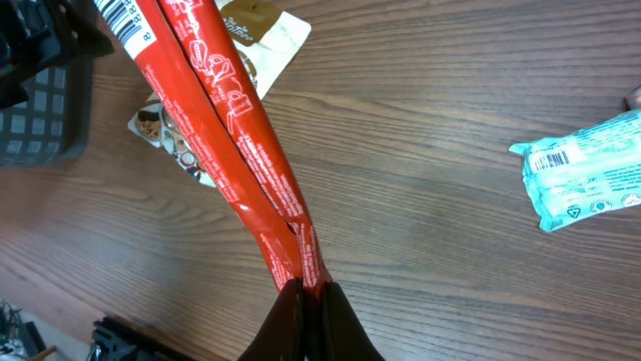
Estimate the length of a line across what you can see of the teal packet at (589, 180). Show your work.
Physical span ~ 6.6 cm
Endpoints: (575, 132), (599, 213)
Apparent span = sqrt((599 - 575)**2 + (213 - 132)**2) = 84 px
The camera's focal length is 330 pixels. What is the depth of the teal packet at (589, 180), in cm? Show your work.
Distance = focal length * physical span / apparent span = 330 * 6.6 / 84 = 25.9 cm
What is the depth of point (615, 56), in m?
0.269
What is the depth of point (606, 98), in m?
0.271
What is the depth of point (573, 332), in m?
0.281
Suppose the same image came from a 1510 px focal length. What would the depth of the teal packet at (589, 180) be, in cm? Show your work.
Distance = focal length * physical span / apparent span = 1510 * 6.6 / 84 = 118.6 cm
